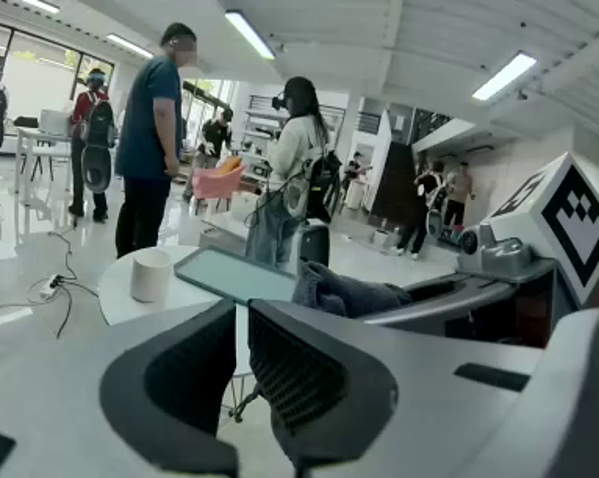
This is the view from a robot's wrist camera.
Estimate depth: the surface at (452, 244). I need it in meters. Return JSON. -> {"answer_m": 4.89}
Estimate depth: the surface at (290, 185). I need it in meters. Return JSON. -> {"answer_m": 1.21}
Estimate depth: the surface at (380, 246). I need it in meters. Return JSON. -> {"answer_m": 4.22}
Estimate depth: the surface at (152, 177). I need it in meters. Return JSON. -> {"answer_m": 1.01}
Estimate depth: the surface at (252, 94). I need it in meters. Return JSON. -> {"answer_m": 4.19}
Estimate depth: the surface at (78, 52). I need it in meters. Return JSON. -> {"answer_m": 2.24}
